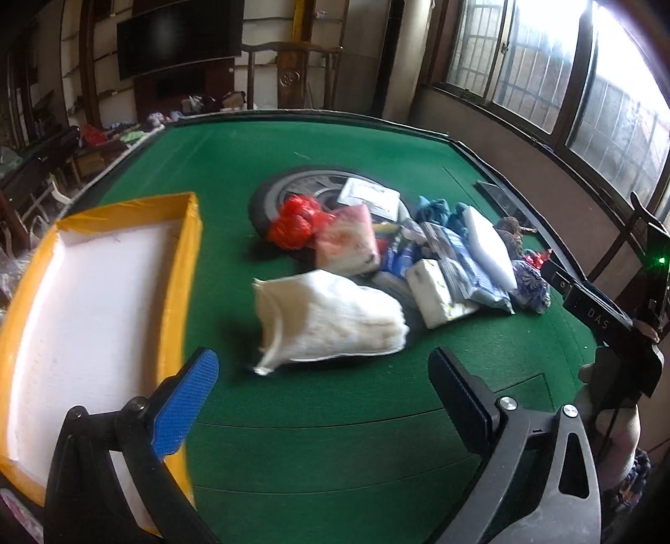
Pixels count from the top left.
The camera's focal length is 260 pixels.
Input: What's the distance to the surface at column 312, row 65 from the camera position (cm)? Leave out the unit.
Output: 167.6
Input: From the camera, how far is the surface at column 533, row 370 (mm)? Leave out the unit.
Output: 198
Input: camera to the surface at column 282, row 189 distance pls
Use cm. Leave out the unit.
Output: 34.9
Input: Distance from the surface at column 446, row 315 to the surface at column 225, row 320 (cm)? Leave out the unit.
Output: 18.4
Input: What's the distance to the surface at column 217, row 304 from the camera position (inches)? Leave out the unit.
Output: 8.6
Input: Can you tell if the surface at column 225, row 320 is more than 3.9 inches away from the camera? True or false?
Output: true
